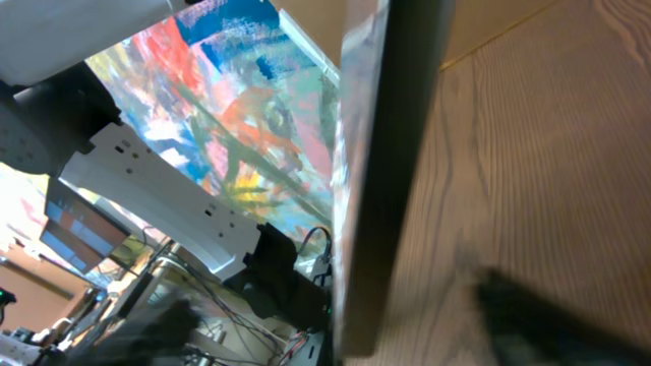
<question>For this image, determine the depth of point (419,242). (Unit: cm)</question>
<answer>roughly 43.9 centimetres</answer>
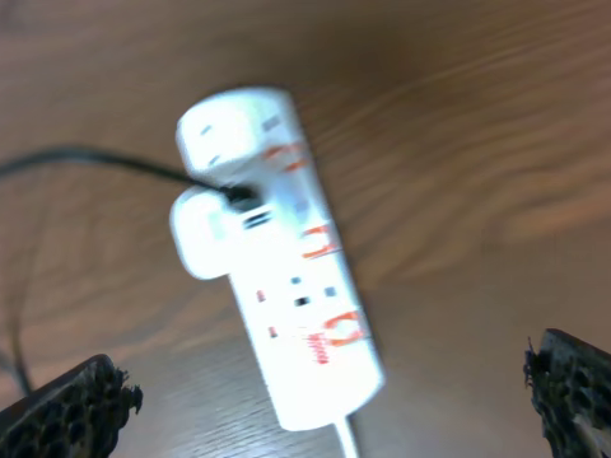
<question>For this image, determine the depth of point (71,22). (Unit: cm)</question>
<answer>roughly 29.7 centimetres</answer>
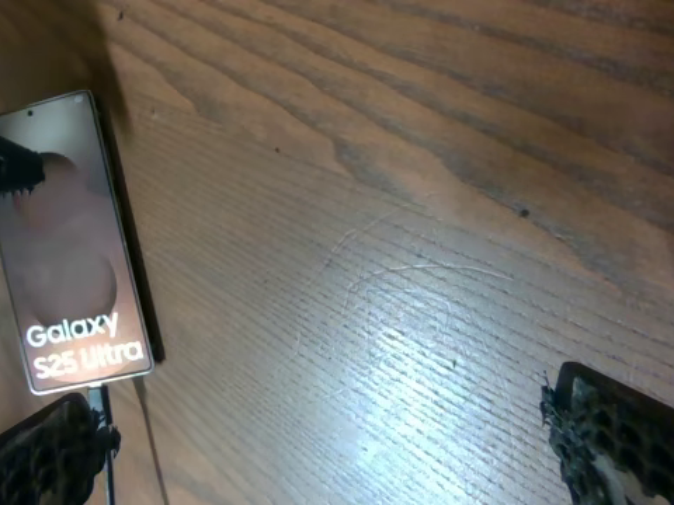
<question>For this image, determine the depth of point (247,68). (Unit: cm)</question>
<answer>roughly 19.8 centimetres</answer>
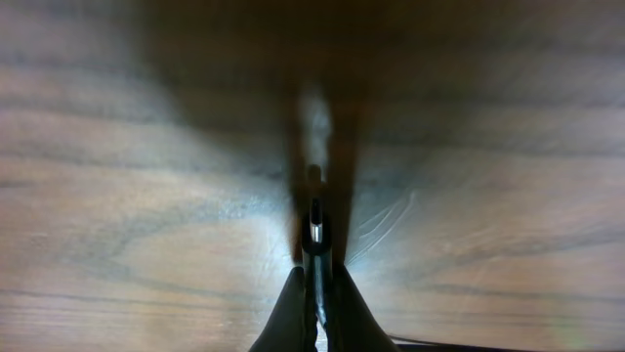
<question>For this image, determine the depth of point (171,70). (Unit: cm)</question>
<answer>roughly 4.8 centimetres</answer>
